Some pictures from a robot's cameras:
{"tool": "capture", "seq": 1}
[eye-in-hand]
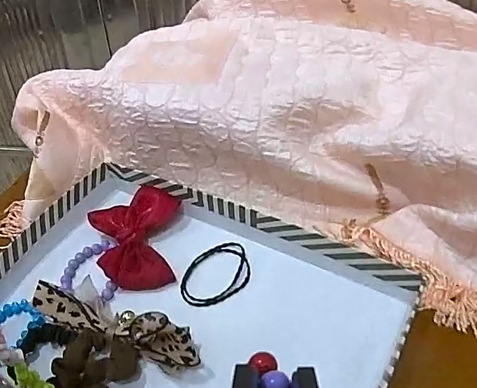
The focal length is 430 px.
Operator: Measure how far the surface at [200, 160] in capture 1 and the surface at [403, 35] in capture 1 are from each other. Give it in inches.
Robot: Straight line: 11.4 inches.
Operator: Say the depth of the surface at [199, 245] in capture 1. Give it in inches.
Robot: Maybe 14.8 inches.
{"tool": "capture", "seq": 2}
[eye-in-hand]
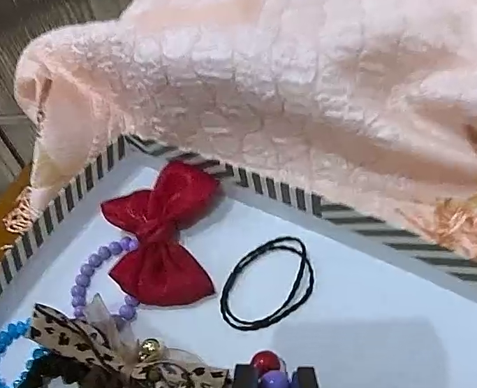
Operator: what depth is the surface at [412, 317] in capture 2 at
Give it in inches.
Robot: Roughly 8.6 inches from the viewpoint.
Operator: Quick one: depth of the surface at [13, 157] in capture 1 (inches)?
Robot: It's about 42.4 inches away.
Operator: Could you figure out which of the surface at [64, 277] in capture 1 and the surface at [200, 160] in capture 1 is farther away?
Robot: The surface at [200, 160] in capture 1, I'd say.
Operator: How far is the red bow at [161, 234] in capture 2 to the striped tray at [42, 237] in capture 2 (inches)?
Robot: It's about 4.1 inches.
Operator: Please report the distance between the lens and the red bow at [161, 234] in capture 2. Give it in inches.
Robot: Somewhere near 11.2 inches.
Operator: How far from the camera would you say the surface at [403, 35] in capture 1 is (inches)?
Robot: About 18.5 inches.
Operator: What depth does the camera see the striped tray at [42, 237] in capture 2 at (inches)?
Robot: Somewhere near 12.1 inches.
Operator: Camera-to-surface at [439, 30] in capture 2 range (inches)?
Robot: 9.9 inches, roughly.
